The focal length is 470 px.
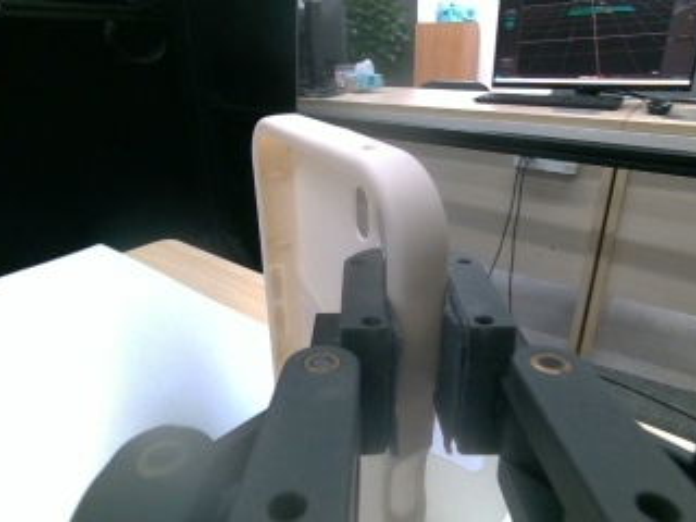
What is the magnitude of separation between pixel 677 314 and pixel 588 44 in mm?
848

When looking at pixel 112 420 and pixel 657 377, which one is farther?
pixel 657 377

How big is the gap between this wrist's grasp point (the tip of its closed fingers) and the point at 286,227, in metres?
0.114

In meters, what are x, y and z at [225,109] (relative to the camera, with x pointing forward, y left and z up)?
(1.487, 0.382, 0.473)

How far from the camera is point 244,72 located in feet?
4.625

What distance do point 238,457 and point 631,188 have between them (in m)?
1.379

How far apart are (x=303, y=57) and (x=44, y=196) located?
3.826ft

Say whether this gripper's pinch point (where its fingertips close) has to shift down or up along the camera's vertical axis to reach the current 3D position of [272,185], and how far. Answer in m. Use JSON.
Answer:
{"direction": "up", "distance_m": 0.039}

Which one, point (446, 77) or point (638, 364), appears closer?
point (638, 364)

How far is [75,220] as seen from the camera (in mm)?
1436

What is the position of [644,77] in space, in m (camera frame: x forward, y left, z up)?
(1.355, -0.879, 0.544)

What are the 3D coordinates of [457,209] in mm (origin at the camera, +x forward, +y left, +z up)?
(1501, -353, 164)

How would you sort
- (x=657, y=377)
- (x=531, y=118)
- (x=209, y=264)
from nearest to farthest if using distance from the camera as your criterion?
(x=209, y=264) → (x=531, y=118) → (x=657, y=377)

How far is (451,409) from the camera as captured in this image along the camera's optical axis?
8.3 centimetres

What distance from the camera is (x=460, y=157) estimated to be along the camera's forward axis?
1435mm

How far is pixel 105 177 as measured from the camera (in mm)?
1469

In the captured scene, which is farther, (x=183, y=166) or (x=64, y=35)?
(x=183, y=166)

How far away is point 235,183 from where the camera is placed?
158.8cm

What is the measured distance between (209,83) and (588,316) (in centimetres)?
136.4

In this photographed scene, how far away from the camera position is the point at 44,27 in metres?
1.256

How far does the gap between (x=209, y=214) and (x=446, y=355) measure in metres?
1.680

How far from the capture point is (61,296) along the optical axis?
21.25 inches

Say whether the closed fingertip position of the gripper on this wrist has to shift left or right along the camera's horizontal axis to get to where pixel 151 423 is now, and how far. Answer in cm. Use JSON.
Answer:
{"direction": "left", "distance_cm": 15.9}

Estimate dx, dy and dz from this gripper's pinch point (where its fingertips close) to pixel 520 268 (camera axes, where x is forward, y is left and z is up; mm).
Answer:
(1338, -526, -17)

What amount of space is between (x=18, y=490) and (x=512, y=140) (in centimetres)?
95.8

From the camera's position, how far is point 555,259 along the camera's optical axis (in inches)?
54.18

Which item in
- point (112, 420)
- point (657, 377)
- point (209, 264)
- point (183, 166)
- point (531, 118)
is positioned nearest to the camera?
point (112, 420)
